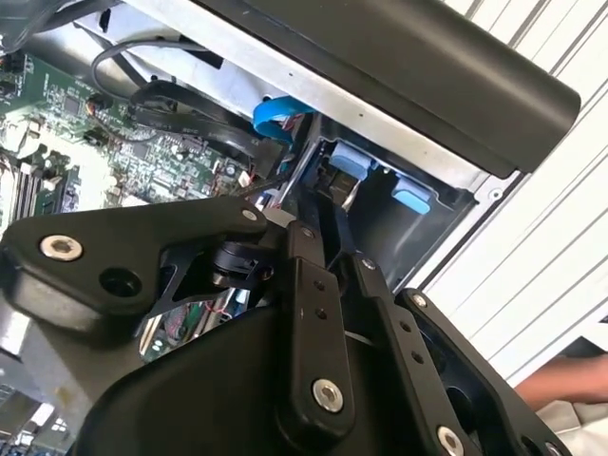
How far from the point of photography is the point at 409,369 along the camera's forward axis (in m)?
0.080

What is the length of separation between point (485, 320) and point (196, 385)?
39.5 centimetres

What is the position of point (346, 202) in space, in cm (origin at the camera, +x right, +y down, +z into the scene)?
(2.0, -1.1, 17.2)

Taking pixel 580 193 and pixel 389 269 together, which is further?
pixel 580 193

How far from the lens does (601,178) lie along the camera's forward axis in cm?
30.6

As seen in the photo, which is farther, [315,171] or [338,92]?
[315,171]

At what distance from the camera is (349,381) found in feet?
0.232

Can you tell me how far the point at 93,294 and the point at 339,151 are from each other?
0.362 ft

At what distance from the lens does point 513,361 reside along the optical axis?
419 mm

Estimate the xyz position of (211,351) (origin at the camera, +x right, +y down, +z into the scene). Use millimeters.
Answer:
(-17, 24, 71)

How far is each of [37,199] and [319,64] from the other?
290mm

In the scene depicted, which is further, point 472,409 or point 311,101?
point 311,101

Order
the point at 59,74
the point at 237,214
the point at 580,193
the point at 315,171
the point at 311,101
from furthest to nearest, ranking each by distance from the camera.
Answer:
the point at 580,193 → the point at 59,74 → the point at 315,171 → the point at 311,101 → the point at 237,214

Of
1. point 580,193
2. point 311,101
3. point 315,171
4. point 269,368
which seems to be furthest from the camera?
point 580,193

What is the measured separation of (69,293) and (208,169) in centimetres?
25.7

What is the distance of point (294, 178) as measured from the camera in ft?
0.559

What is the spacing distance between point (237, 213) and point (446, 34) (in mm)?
88

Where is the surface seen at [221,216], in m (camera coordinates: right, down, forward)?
(-0.022, -0.003, 0.104)

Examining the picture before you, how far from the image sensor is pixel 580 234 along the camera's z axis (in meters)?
0.334

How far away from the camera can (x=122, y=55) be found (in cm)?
27.9

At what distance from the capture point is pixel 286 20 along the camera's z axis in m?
0.119

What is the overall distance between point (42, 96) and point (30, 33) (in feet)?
0.523

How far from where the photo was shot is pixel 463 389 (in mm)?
98
